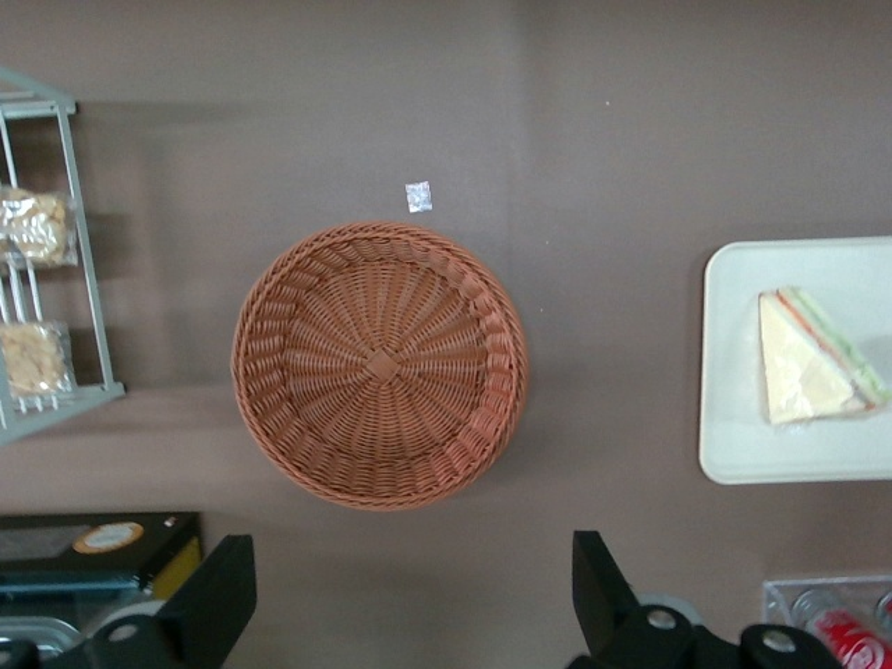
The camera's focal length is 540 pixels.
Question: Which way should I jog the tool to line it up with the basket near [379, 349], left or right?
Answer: left

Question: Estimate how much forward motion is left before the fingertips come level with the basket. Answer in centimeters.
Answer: 41.5 cm

